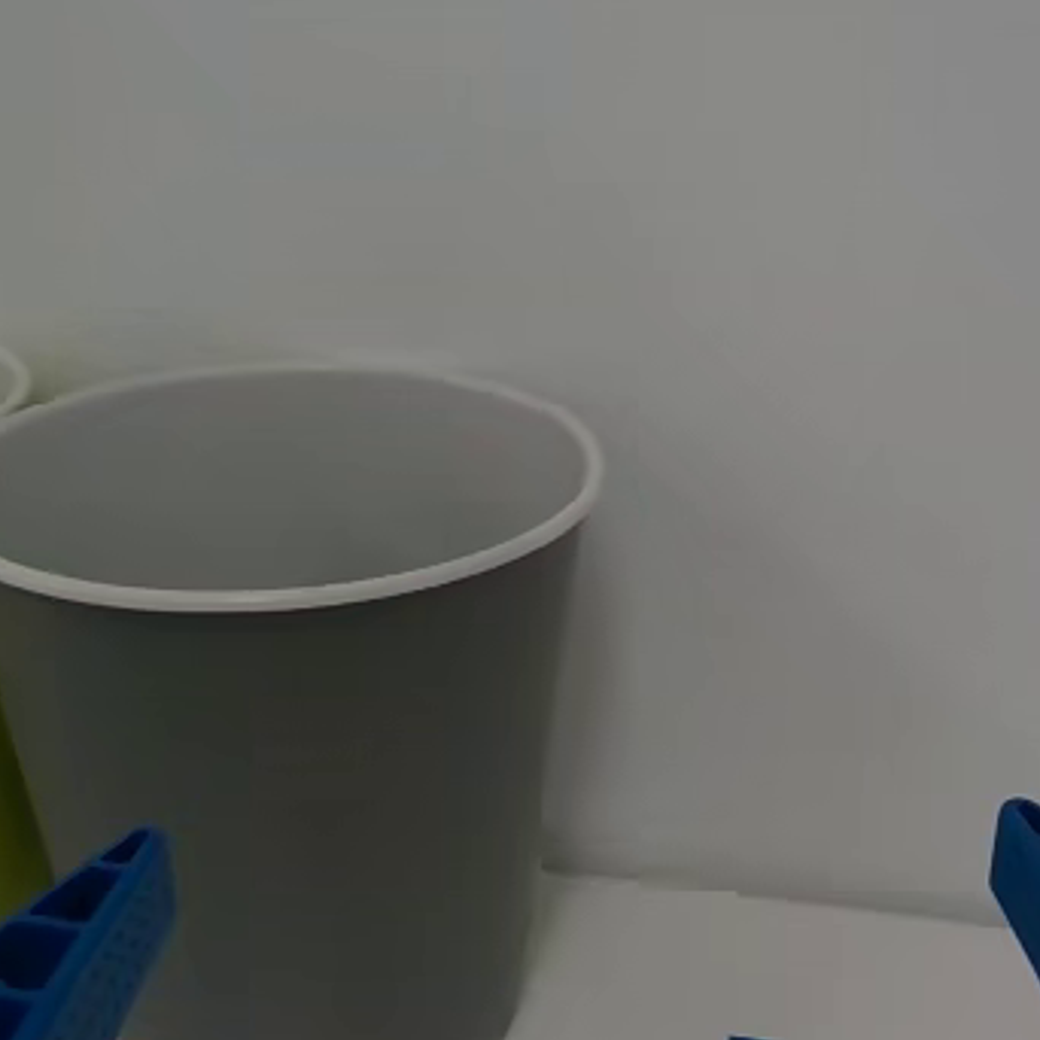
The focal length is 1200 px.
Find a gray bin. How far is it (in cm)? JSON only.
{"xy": [332, 661], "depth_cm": 31.1}
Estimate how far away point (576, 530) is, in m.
0.36
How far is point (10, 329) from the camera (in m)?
0.50
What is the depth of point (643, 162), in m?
0.43
